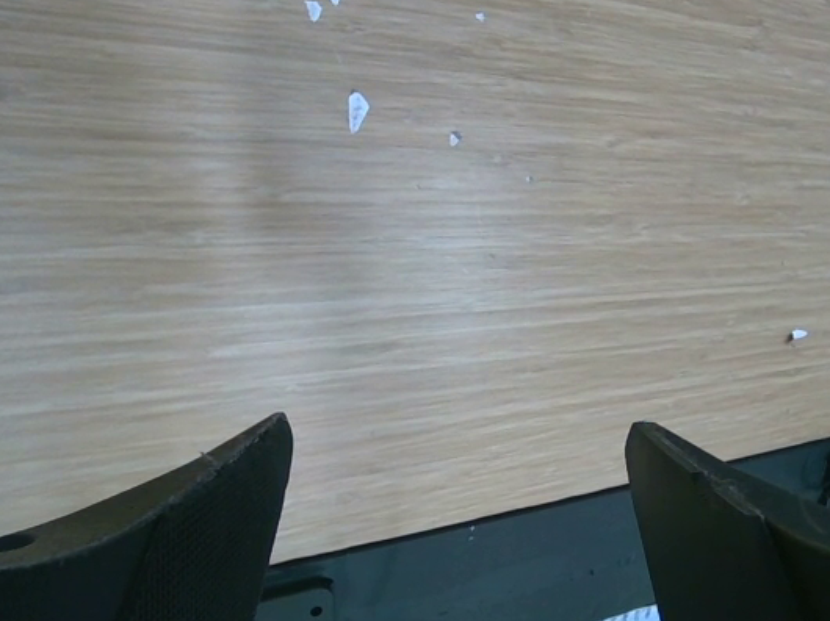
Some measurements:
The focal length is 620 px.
Question: Still short of the small white scrap seen at <359, 107> after the jaws advance 240 mm straight ahead? Yes or no?
Answer: No

Question: Is the gripper to the left of the small white scrap seen at <359, 107> in the image? Yes or no?
Answer: No

